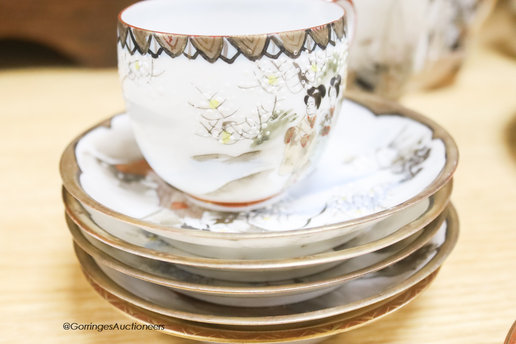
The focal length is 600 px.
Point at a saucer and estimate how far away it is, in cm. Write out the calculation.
Location: (314, 206)
Endpoints: (79, 200), (453, 169)
Size in pixels = sqrt((453 - 79)^2 + (200 - 169)^2) = 375 px
Actual size: about 13.0 cm
Distance = focal length * actual size / size in pixels = 600 * 13.0 / 375 = 20.8 cm
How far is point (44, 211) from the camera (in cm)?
25.6
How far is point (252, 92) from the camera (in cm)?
17.2
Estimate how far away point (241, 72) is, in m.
0.170
